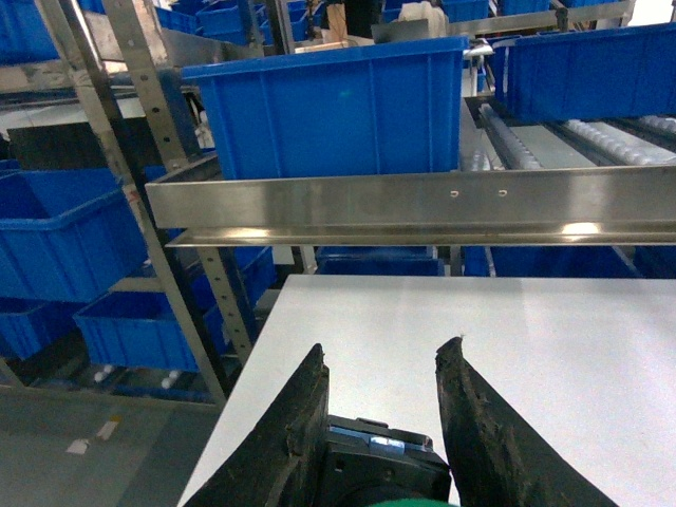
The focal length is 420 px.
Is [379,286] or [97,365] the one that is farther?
[97,365]

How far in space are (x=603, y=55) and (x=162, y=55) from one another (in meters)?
0.826

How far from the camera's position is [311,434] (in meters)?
0.077

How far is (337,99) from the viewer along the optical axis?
0.502 meters

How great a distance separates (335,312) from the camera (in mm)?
594

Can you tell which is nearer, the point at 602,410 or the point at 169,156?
the point at 602,410

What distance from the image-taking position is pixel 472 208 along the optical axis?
20.64 inches

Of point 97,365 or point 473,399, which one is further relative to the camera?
point 97,365

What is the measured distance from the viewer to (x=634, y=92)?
0.863 m

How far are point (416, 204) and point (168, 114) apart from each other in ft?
1.398

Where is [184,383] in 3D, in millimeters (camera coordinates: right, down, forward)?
(-449, 348, 1176)

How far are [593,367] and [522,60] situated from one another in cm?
67.8

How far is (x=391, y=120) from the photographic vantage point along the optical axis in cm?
50.5

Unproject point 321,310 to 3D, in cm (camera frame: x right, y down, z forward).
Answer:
(-3.3, 7.1, 60.1)

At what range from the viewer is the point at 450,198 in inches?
20.52

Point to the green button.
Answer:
(406, 504)

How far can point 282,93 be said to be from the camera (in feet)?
1.670

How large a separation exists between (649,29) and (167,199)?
91.8cm
